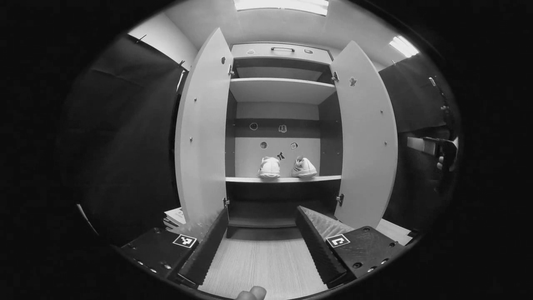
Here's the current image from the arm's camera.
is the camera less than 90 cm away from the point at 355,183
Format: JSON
{"result": true}
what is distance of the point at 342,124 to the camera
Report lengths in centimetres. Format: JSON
{"result_cm": 46.5}
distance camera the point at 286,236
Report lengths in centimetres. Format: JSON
{"result_cm": 49.0}
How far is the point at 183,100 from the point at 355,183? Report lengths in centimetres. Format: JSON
{"result_cm": 55.1}
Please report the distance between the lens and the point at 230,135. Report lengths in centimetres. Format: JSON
{"result_cm": 60.9}
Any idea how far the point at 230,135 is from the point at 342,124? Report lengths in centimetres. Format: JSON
{"result_cm": 50.0}
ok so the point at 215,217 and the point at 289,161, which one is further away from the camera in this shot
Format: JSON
{"result": "point at 289,161"}
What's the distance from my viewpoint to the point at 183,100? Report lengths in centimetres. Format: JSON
{"result_cm": 20.5}
